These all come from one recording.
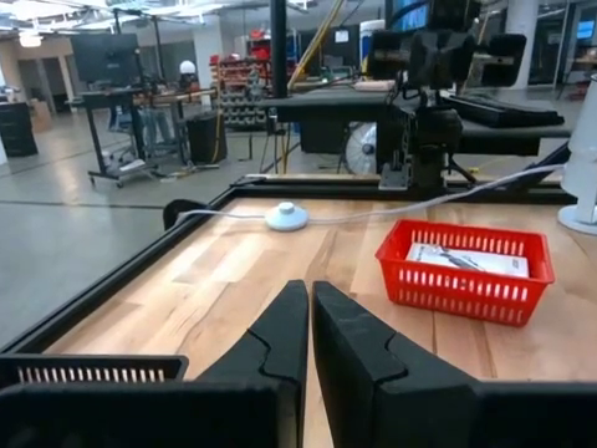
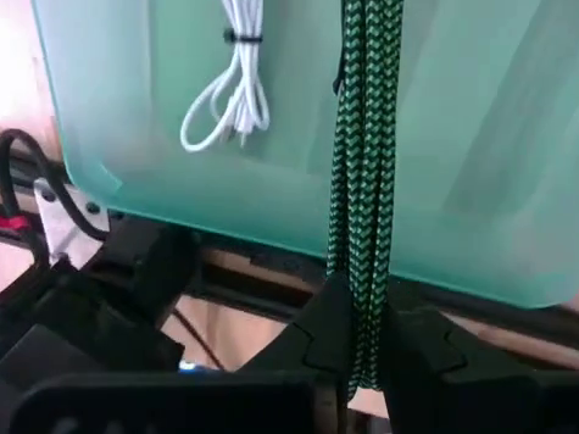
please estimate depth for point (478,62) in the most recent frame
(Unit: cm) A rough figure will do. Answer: About 22 centimeters
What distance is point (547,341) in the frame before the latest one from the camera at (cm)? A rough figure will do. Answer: About 39 centimeters
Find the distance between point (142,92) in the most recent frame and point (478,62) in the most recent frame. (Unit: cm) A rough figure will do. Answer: About 22 centimeters
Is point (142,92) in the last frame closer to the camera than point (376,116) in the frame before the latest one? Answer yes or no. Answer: Yes
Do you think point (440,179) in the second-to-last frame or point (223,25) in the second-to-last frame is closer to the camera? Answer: Point (440,179) in the second-to-last frame
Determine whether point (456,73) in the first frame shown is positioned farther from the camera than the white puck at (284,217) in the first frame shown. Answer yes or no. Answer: No
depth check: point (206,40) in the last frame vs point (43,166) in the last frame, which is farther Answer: Point (43,166) in the last frame
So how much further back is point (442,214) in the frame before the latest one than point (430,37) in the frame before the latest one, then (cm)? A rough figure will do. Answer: About 16 centimeters
